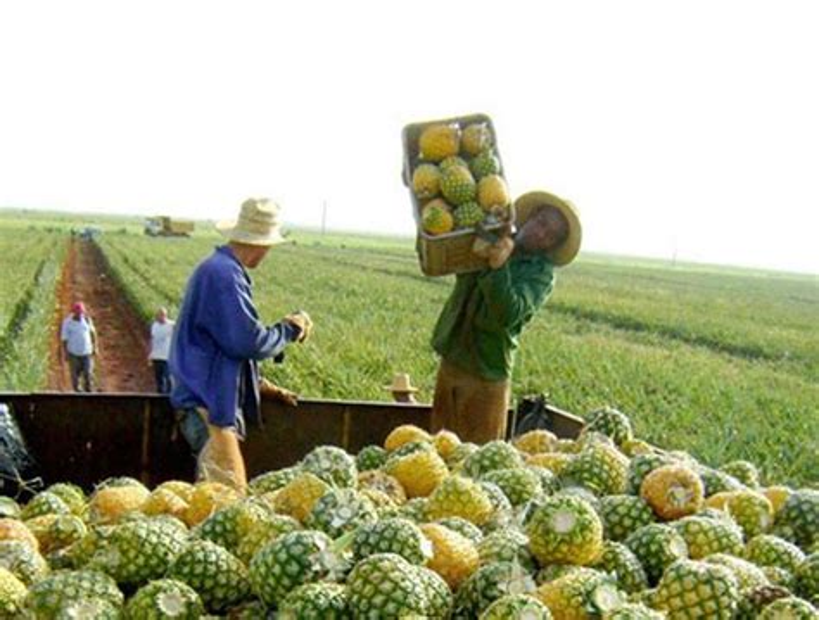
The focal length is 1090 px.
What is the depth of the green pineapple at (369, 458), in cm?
425.2
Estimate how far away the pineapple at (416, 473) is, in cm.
370.9
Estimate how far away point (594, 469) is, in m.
3.629
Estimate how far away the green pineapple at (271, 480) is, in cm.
372.7
